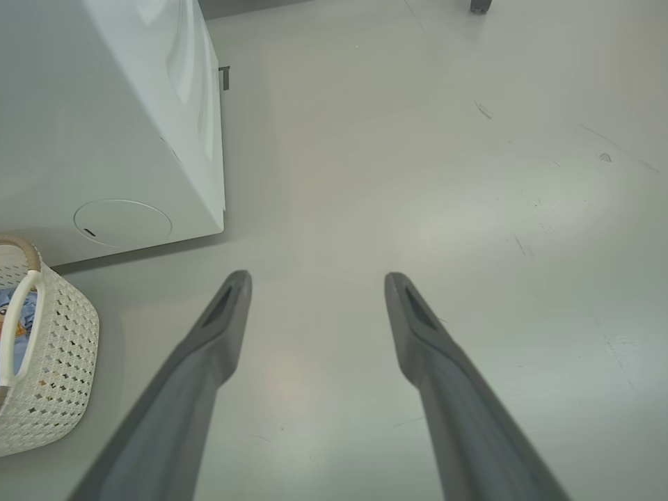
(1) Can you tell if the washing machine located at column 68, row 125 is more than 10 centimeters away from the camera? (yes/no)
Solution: yes
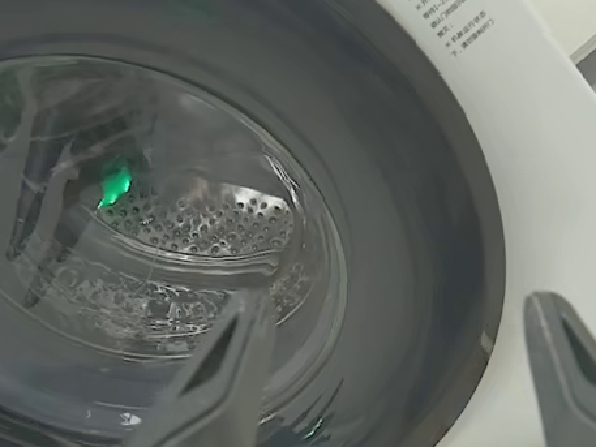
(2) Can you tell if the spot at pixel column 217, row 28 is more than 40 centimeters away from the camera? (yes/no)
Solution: no
